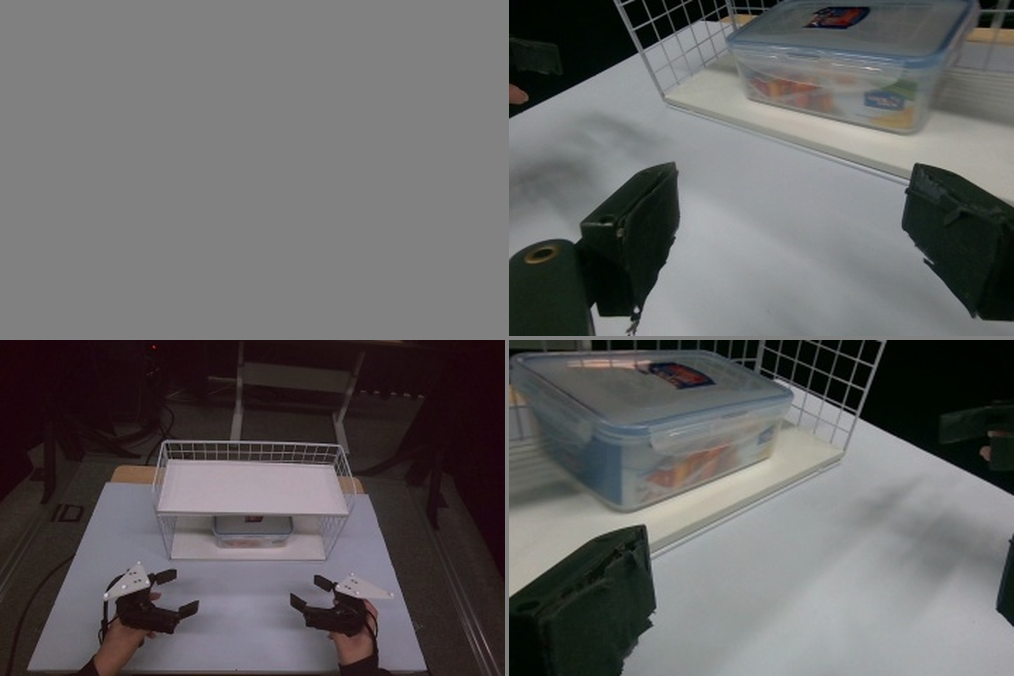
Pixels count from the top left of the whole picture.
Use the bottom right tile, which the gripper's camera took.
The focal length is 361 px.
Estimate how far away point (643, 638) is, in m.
0.196
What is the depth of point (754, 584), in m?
0.250
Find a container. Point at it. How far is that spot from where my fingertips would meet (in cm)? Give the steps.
Where the fingertips would meet: at (822, 552), depth ~ 11.4 cm
Container: at (648, 422), depth ~ 22.1 cm
Ahead = object depth - fingertip depth = 22.1 - 11.4 = 10.7 cm
Right of the fingertips ~ -9.8 cm
Down from the fingertips ~ -7.3 cm
Distance = sqrt(ahead**2 + right**2 + down**2) = sqrt(10.7**2 + (-9.8)**2 + (-7.3)**2) = 16.2 cm
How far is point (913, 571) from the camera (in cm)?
31.0
